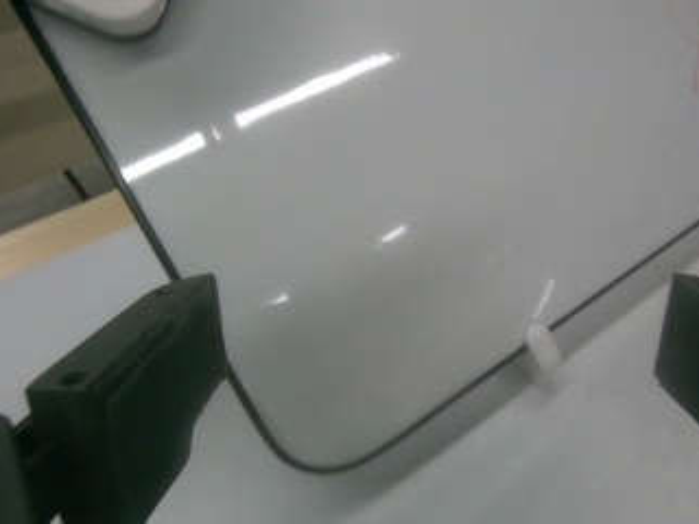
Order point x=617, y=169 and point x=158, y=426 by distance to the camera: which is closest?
point x=158, y=426
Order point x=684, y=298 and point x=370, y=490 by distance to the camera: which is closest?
point x=684, y=298
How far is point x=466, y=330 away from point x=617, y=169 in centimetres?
11.3 centimeters
